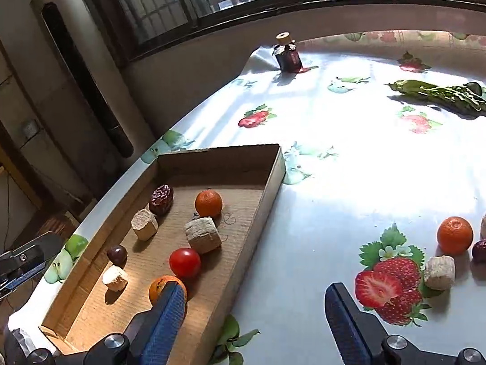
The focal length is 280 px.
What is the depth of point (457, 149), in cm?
25.8
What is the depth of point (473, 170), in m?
0.229
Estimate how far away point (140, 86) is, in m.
1.713
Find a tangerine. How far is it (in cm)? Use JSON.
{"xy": [456, 231], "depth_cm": 17.2}
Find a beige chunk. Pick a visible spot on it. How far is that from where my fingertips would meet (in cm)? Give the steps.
Where the fingertips would meet: at (255, 290), depth ≈ 12.9 cm
Beige chunk: at (203, 237), depth ≈ 25.0 cm
Ahead = object depth − fingertip depth = 25.0 − 12.9 = 12.1 cm
Right of the fingertips ≈ -4.6 cm
Down from the fingertips ≈ -1.5 cm
Straight-line distance = √(ahead² + right² + down²) = √(12.1² + (-4.6)² + (-1.5)²) = 13.0 cm
